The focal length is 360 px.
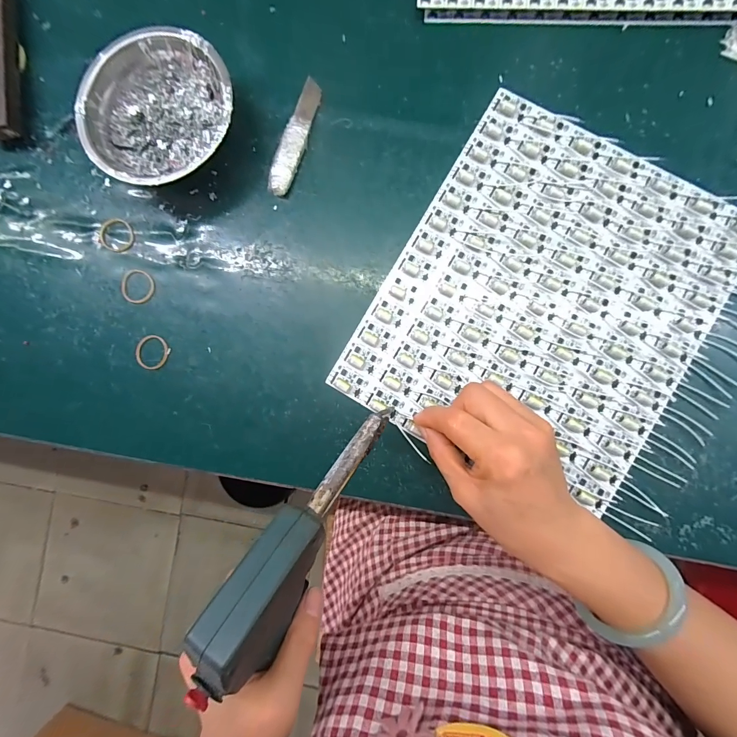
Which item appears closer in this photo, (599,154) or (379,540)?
(599,154)

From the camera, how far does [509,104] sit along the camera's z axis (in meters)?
0.30

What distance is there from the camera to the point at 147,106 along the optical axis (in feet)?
1.04

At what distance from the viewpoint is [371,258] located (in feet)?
0.99

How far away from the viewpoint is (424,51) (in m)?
0.31

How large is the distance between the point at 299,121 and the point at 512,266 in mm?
222

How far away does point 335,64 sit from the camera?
31.4cm

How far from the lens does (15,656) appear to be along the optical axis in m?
1.13

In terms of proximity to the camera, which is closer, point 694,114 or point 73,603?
point 694,114

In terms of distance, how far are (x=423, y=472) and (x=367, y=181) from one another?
0.25m

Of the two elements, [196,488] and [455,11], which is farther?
[196,488]

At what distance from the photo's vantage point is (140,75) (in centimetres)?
30.6

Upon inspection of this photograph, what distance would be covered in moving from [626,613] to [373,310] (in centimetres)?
26.5

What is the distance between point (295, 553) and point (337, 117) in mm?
341

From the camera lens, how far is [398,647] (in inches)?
9.39

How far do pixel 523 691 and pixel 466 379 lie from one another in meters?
0.20

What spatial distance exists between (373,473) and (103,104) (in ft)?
1.26

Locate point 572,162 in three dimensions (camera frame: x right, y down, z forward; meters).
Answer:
(0.170, -0.171, 0.296)

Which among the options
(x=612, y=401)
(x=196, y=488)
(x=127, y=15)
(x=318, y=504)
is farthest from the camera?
(x=196, y=488)

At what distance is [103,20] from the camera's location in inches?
13.23

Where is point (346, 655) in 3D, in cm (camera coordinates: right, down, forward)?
(-1.6, 20.7, 25.6)

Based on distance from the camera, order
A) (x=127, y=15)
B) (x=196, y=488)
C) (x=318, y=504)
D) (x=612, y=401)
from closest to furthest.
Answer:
(x=318, y=504) → (x=612, y=401) → (x=127, y=15) → (x=196, y=488)

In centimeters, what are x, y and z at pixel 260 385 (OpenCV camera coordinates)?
(-9.3, 1.5, 30.8)
